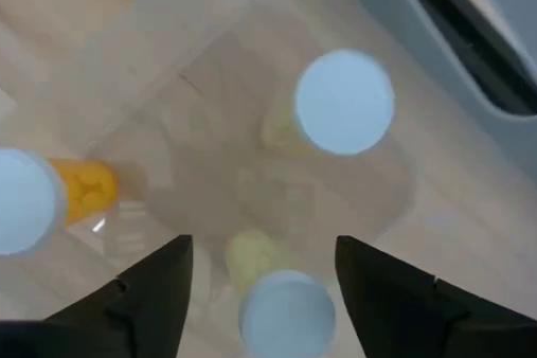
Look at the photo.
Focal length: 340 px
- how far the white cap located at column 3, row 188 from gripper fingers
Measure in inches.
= 3
